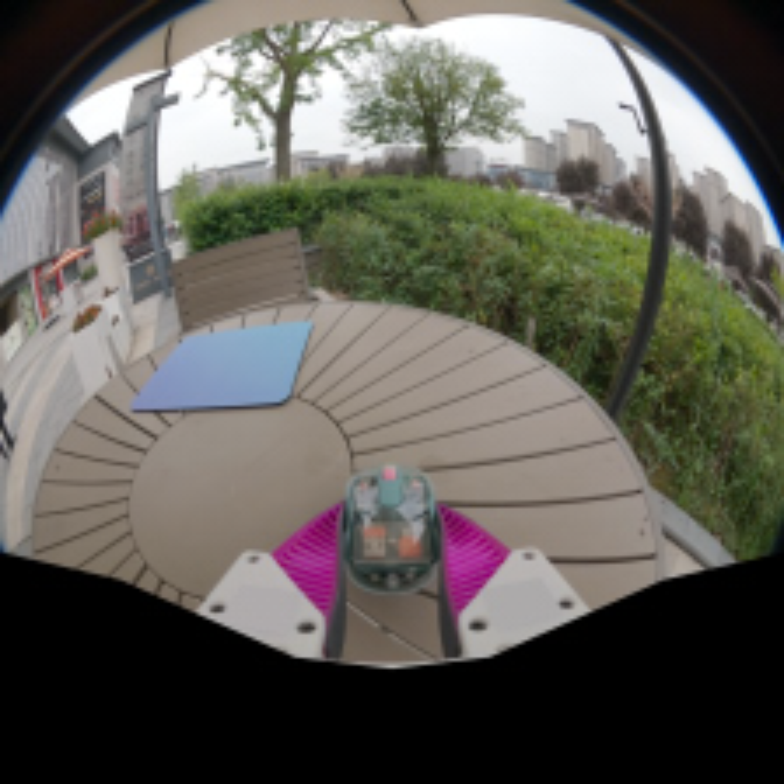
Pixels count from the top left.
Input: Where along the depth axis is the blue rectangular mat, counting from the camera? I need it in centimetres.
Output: approx. 38.2 cm
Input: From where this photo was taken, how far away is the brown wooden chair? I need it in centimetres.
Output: approx. 86.7 cm
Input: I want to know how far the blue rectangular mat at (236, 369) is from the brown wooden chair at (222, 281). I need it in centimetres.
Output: approx. 69.0 cm
